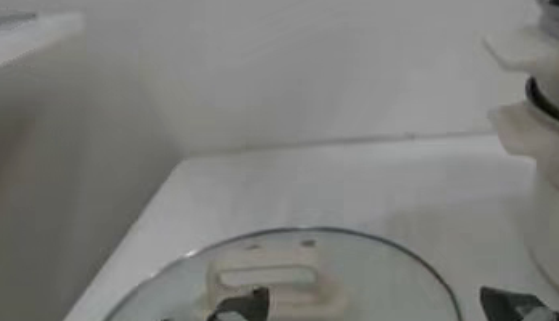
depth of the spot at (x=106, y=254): 34 inches
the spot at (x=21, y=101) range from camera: 30 inches
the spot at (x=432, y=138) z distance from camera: 28 inches
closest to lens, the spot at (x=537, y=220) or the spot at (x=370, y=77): The spot at (x=537, y=220)
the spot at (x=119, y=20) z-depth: 27 inches
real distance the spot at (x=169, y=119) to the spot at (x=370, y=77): 11 inches
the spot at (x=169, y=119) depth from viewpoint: 30 inches
